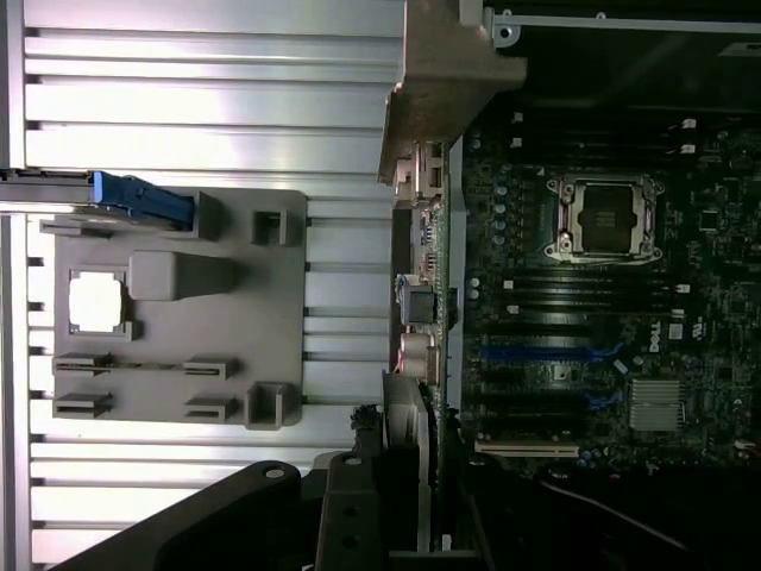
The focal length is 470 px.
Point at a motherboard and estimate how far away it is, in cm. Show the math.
Position in the image: (614, 256)
Opposite edges: (610, 469), (612, 113)
Span in pixels = √((612 - 610)² + (469 - 113)²) = 356 px
Real span ≈ 30.6 cm
Distance = focal length × real span / span in pixels = 470 × 30.6 / 356 = 40.4 cm
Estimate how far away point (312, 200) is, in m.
0.411
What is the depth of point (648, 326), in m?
0.401
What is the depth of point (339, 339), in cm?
41.7
